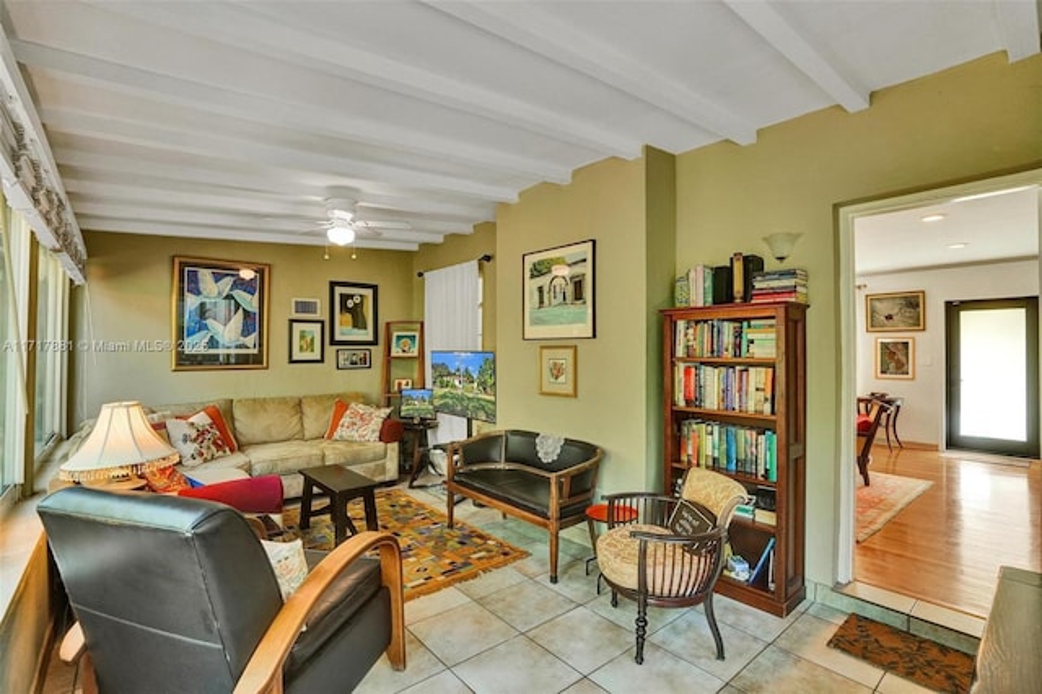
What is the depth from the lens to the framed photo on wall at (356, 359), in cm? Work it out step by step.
Edges: (335, 359), (372, 359)
True span across the line of sight ≈ 43.9 cm
Span in pixels = 372 - 335 = 37 px
Focal length ≈ 510 px
Depth = focal length * true span / span in pixels = 510 * 43.9 / 37 = 605.1 cm
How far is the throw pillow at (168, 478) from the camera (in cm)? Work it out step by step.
Edges: (146, 484), (191, 484)
True span across the line of sight ≈ 24.5 cm
Span in pixels = 191 - 146 = 45 px
Depth = focal length * true span / span in pixels = 510 * 24.5 / 45 = 277.7 cm
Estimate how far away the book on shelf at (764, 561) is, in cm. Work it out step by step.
Edges: (773, 537), (766, 588)
True span across the line of sight ≈ 29.2 cm
Span in pixels = sqrt((773 - 766)^2 + (588 - 537)^2) = 51 px
Depth = focal length * true span / span in pixels = 510 * 29.2 / 51 = 292.0 cm
